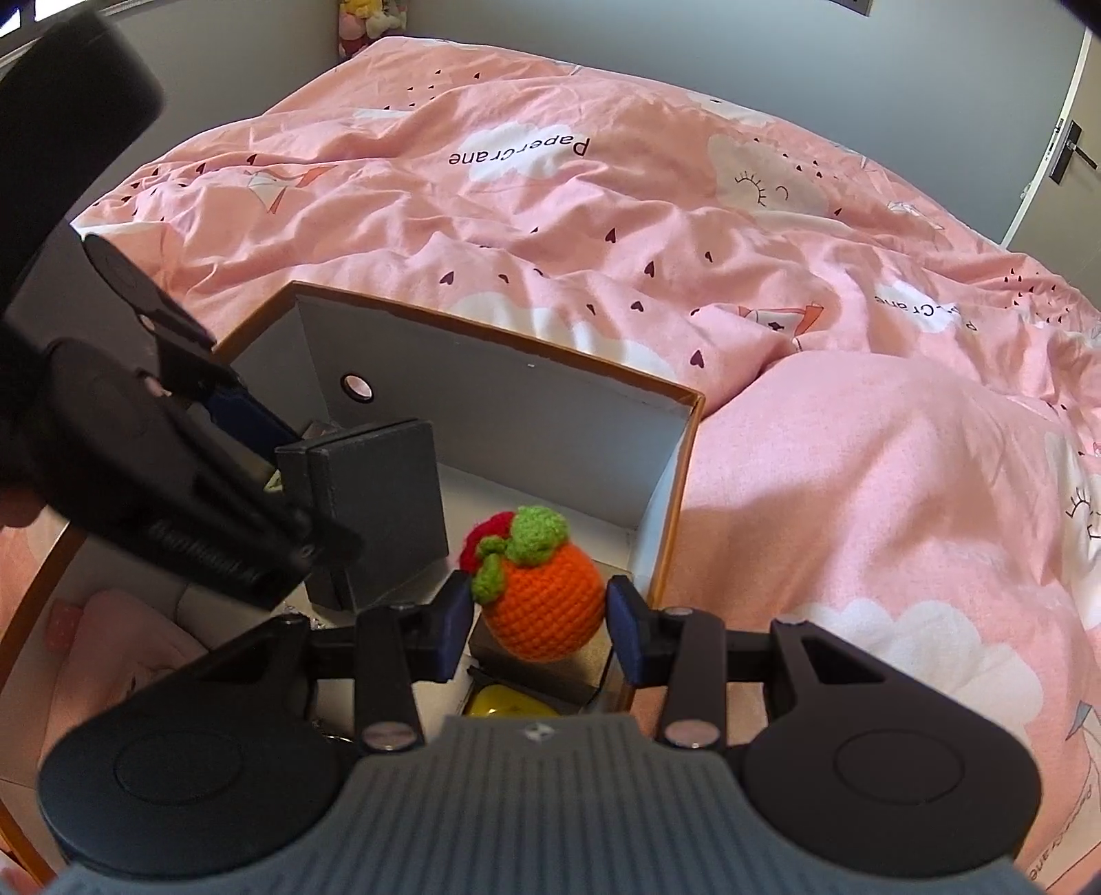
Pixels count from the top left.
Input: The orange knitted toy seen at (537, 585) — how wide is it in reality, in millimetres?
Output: 34
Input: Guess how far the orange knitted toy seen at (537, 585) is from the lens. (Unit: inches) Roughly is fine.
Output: 5
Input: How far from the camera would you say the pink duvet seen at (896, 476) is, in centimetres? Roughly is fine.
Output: 21
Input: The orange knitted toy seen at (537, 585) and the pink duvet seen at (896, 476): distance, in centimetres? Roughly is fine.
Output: 20
